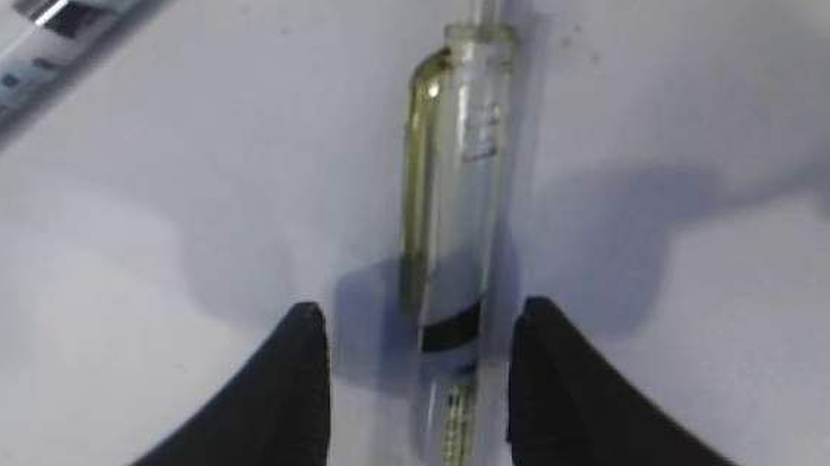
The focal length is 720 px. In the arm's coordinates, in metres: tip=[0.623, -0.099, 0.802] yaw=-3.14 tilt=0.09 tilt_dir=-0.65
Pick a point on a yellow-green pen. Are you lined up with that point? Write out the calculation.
Yellow-green pen: pixel (455, 286)
Spot straight below the gripper: (413, 320)
Gap right in the image ≈ 0.007 m
Gap up in the image ≈ 0.010 m
Image right, in the arm's axes = (cos(yaw), sin(yaw)) = (cos(-3.14), sin(-3.14)) = (-1.000, -0.002)
Image up, in the arm's axes = (-sin(yaw), cos(yaw)) = (0.002, -1.000)
Move = gap right × image right + gap up × image up = 0.007 × (-1.000, -0.002) + 0.010 × (0.002, -1.000) = (-0.007, -0.010) m
Goal = tip + move = (0.623, -0.099) + (-0.007, -0.010) = (0.616, -0.109) m
Distance to move = √((-0.007)² + (-0.010)²) = 0.012 m
Lined up (within 0.02 m)? 0.012 < 0.02, so yes
